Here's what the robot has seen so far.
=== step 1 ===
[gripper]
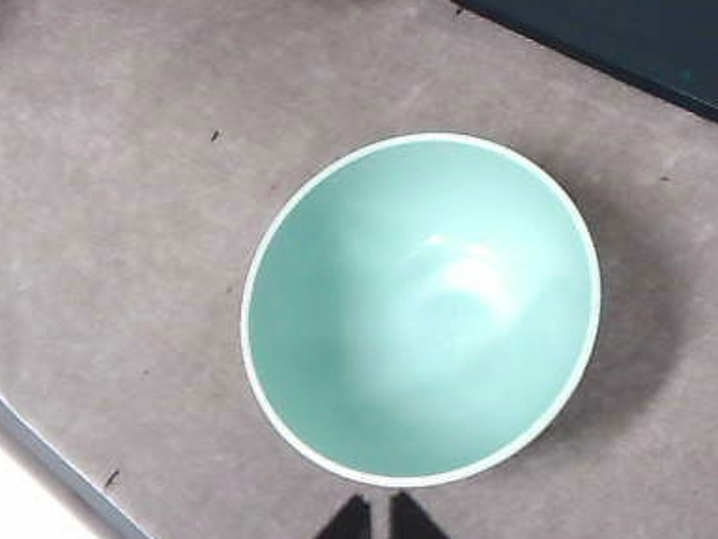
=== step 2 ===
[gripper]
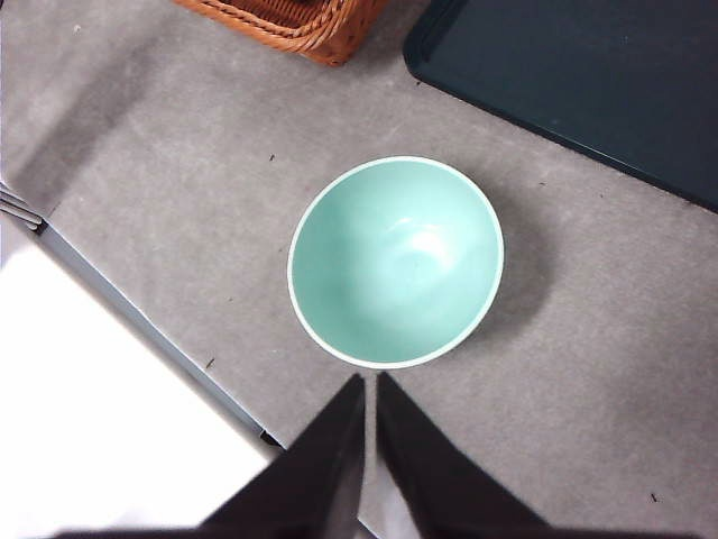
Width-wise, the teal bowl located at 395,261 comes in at 0.12 m.
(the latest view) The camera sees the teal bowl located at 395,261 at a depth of 0.33 m.
